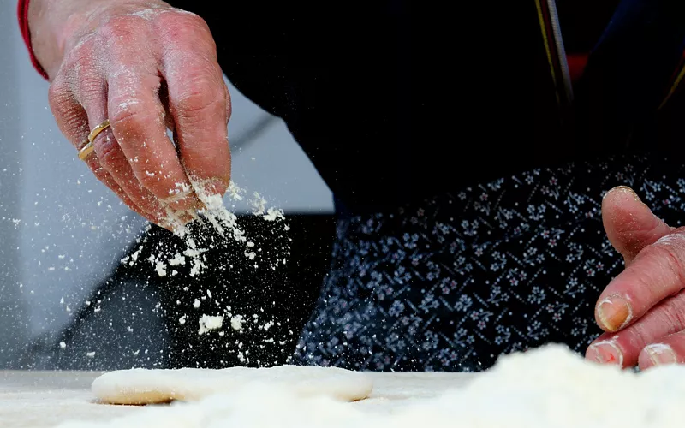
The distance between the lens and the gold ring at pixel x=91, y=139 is 0.438 m.
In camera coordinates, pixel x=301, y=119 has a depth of 0.587 m.
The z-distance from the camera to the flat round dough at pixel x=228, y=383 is 0.376 m.
